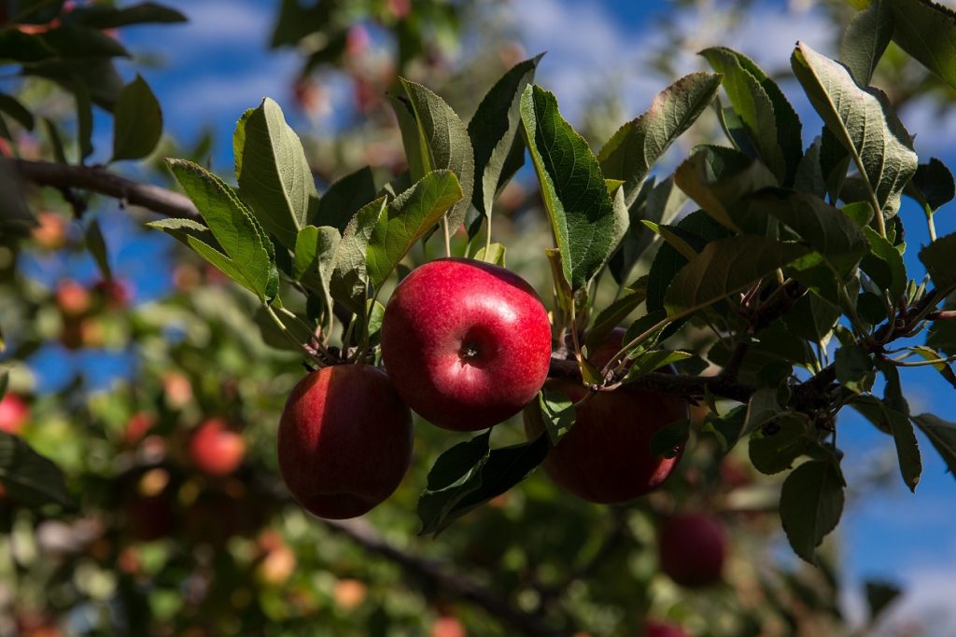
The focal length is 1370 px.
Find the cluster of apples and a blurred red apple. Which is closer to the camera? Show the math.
Cluster of apples: at (462, 387), depth ≈ 57.4 cm
Blurred red apple: at (692, 549), depth ≈ 128.2 cm
Compare the depths: 57.4 < 128.2
Closer to the camera: cluster of apples
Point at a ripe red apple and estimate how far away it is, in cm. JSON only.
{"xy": [466, 343], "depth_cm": 58.2}
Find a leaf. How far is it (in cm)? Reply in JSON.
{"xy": [569, 188], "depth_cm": 59.9}
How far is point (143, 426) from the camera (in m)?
1.344
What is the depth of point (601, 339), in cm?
65.6
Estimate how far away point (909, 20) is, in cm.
59.6
